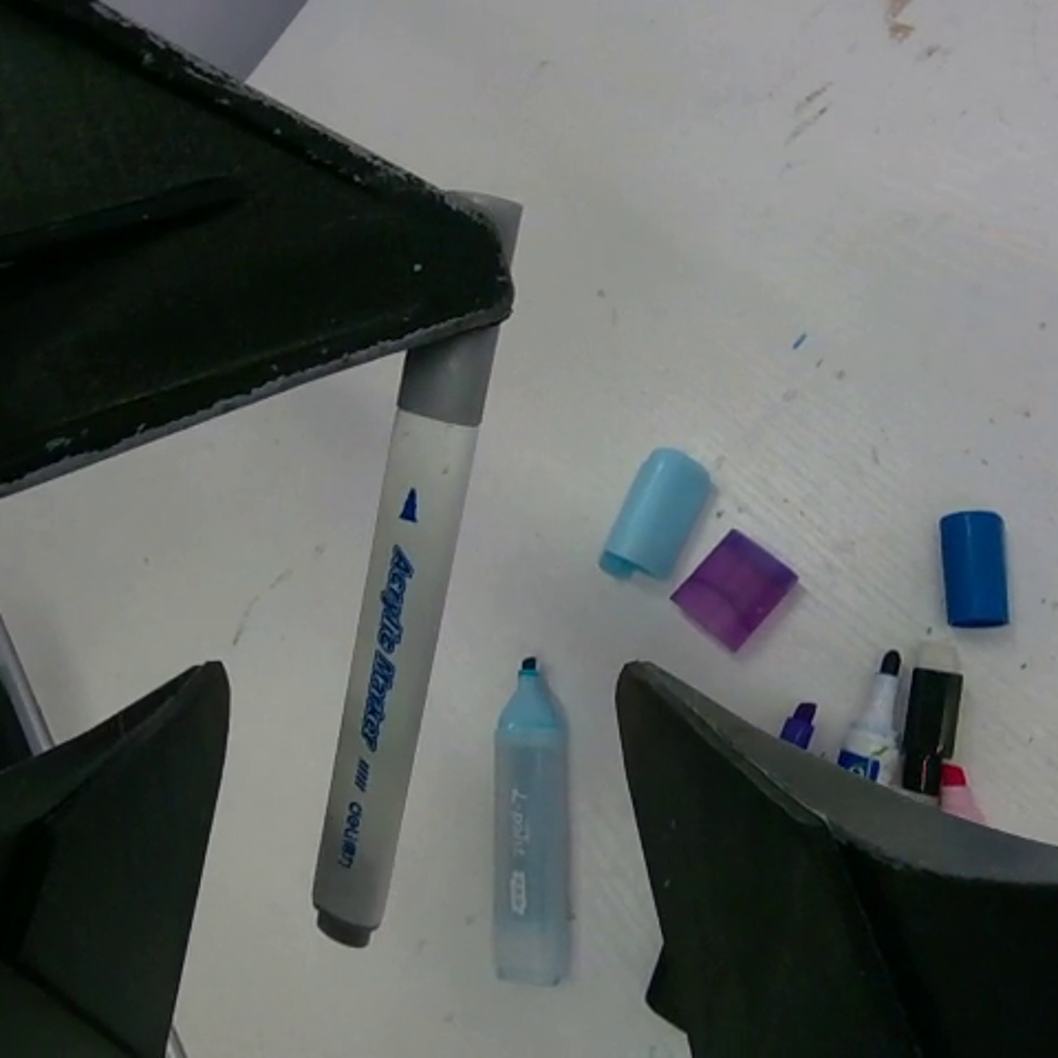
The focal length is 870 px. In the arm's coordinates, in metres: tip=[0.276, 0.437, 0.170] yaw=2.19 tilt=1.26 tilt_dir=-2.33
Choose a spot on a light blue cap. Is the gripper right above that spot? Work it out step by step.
Light blue cap: at (668, 494)
Where the gripper would land: (671, 737)
Gap right in the image ≈ 0.011 m
Gap up in the image ≈ 0.074 m
Image right, in the arm's axes = (cos(yaw), sin(yaw)) = (cos(2.19), sin(2.19)) = (-0.580, 0.814)
Image up, in the arm's axes = (-sin(yaw), cos(yaw)) = (-0.814, -0.580)
Move = gap right * image right + gap up * image up = 0.011 * (-0.580, 0.814) + 0.074 * (-0.814, -0.580) = (-0.067, -0.034) m
New position = tip + move = (0.276, 0.437) + (-0.067, -0.034) = (0.209, 0.403) m
Length of the move = sqrt((-0.067)^2 + (-0.034)^2) = 0.075 m
Lined up (within 0.02 m)? 0.075 >= 0.02, so no
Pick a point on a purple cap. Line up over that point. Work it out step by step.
Purple cap: at (743, 583)
Where the gripper would land: (671, 737)
Gap right in the image ≈ 0.029 m
Gap up in the image ≈ 0.043 m
Image right, in the arm's axes = (cos(yaw), sin(yaw)) = (cos(2.19), sin(2.19)) = (-0.580, 0.814)
Image up, in the arm's axes = (-sin(yaw), cos(yaw)) = (-0.814, -0.580)
Move = gap right * image right + gap up * image up = 0.029 * (-0.580, 0.814) + 0.043 * (-0.814, -0.580) = (-0.052, -0.001) m
New position = tip + move = (0.276, 0.437) + (-0.052, -0.001) = (0.224, 0.436) m
Length of the move = sqrt((-0.052)^2 + (-0.001)^2) = 0.052 m
Lined up before the move (within 0.02 m)? 0.052 >= 0.02, so no
